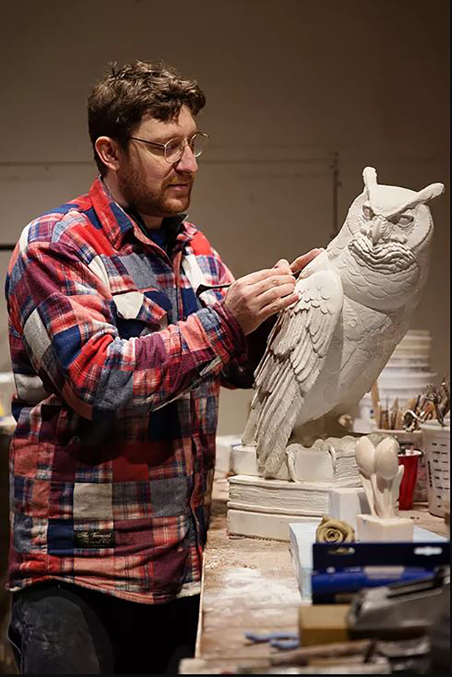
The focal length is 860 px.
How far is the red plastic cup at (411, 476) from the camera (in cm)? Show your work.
Opposite edges: (409, 449), (409, 510)
True size ≈ 16.3 cm
Apparent size = 510 - 449 = 61 px
Distance = focal length × true size / apparent size = 860 × 16.3 / 61 = 229.8 cm
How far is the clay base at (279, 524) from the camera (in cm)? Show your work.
Opposite edges: (227, 514), (318, 522)
True size ≈ 21.9 cm
Apparent size = √((318 - 227)² + (522 - 514)²) = 91 px
Distance = focal length × true size / apparent size = 860 × 21.9 / 91 = 207.0 cm
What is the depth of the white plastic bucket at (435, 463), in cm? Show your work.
Opposite edges: (434, 421), (434, 516)
True size ≈ 24.6 cm
Apparent size = 516 - 421 = 95 px
Distance = focal length × true size / apparent size = 860 × 24.6 / 95 = 222.7 cm
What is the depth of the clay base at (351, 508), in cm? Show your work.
Opposite edges: (355, 487), (355, 531)
True size ≈ 8.5 cm
Apparent size = 531 - 487 = 44 px
Distance = focal length × true size / apparent size = 860 × 8.5 / 44 = 166.1 cm
